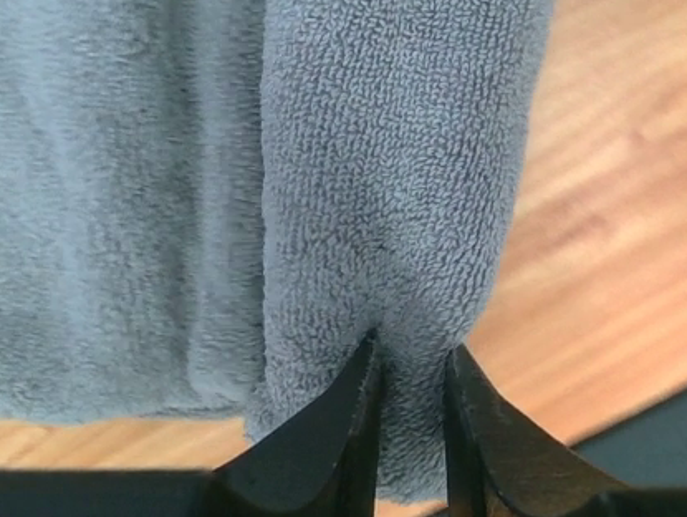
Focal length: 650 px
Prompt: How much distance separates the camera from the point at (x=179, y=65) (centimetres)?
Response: approximately 15.9 cm

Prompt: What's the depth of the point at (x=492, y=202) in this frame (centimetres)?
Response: approximately 13.7 cm

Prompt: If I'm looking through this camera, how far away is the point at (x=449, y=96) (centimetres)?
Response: approximately 13.2 cm

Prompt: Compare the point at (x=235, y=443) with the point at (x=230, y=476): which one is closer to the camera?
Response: the point at (x=230, y=476)

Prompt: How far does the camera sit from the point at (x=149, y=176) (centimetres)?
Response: approximately 16.4 cm

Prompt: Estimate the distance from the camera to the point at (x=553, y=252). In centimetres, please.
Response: approximately 17.1 cm

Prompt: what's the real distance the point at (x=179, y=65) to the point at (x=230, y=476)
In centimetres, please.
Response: approximately 11.1 cm

